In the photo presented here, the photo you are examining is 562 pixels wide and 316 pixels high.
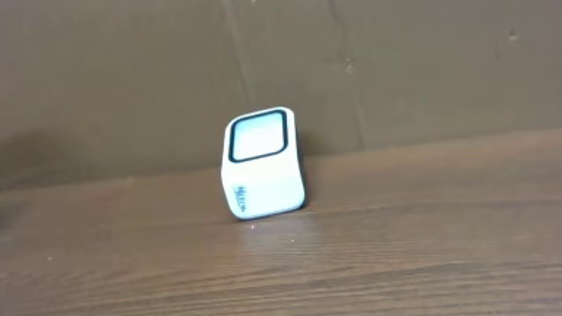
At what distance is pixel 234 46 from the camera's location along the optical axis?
2.130 ft

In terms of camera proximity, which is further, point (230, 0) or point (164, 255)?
point (230, 0)

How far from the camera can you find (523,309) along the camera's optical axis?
0.317 metres

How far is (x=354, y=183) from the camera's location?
56.1 cm

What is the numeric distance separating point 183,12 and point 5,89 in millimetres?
408

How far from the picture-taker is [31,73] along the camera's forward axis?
0.808 metres

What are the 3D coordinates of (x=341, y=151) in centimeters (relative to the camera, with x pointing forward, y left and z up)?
(66.3, -8.5, 0.9)

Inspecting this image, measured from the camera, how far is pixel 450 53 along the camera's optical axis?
557 mm

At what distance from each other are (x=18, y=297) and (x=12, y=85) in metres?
0.453

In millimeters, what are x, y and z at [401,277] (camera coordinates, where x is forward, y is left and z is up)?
(383, -99, -98)

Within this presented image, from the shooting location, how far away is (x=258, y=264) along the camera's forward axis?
0.460m

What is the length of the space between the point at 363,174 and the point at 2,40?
63.8 cm

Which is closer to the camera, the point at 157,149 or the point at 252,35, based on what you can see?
the point at 252,35

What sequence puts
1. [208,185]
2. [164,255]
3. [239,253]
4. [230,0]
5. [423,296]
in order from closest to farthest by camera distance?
[423,296] < [239,253] < [164,255] < [230,0] < [208,185]

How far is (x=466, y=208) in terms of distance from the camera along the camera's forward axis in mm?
450

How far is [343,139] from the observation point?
2.146 feet

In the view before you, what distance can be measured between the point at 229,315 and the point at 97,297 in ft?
0.546

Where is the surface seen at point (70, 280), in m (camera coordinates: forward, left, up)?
(0.533, 0.236, -0.138)

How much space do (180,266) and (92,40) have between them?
416 millimetres

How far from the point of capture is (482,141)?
22.50 inches

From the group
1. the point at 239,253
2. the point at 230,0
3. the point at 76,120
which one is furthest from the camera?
the point at 76,120

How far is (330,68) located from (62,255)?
41.5 centimetres

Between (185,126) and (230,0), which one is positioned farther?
(185,126)
